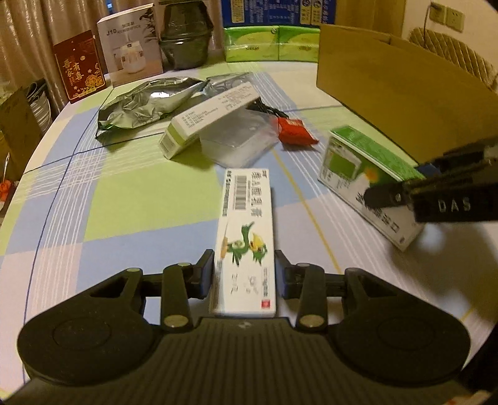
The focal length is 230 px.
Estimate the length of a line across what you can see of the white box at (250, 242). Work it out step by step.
Real size ≈ 3.7 cm
Edge pixels: (216, 242), (273, 242)
Apparent size = 273 − 216 = 57 px
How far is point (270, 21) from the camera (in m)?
0.425
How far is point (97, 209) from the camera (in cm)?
21.3
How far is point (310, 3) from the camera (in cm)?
38.5
